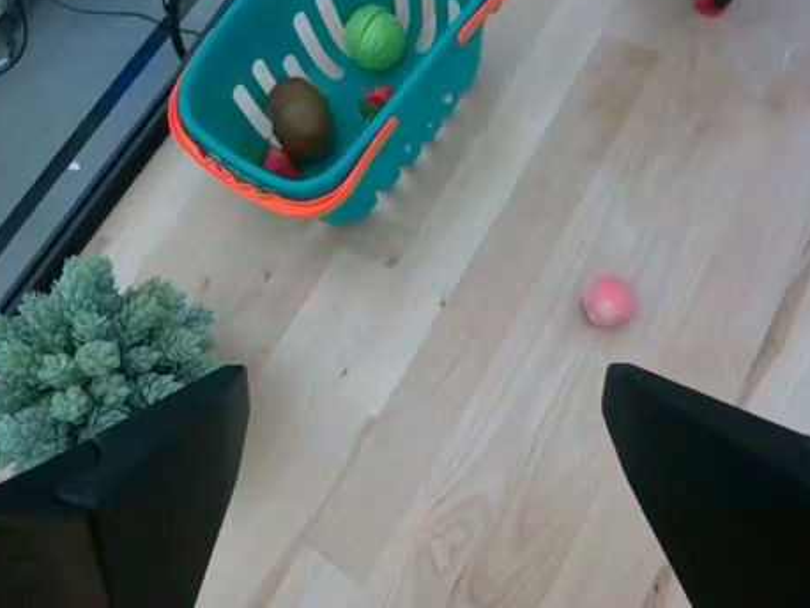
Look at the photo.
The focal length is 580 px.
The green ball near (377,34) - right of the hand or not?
No.

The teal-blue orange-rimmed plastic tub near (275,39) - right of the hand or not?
No.

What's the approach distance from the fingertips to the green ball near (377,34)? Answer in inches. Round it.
16 in.

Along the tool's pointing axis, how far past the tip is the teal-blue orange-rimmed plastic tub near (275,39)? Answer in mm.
388 mm.

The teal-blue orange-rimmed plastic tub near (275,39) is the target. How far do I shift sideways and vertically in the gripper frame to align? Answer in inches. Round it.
4 in left, 4 in up.

